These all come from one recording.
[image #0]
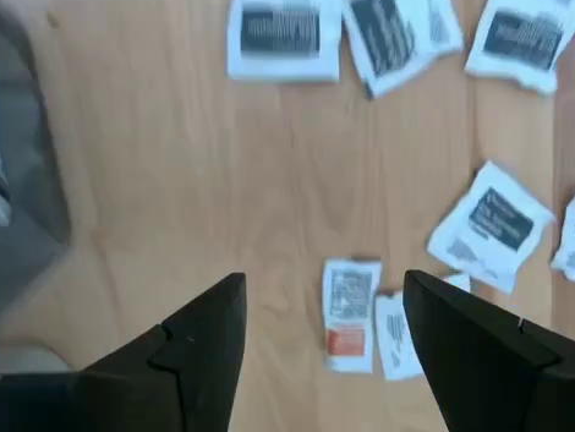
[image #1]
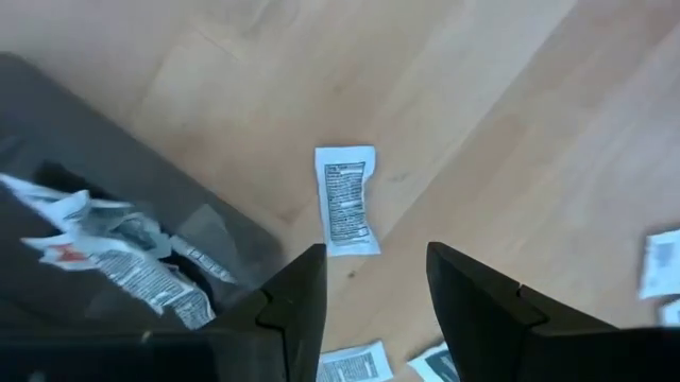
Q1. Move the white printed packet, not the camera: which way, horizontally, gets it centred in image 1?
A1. left

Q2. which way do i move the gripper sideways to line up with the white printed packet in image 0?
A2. right

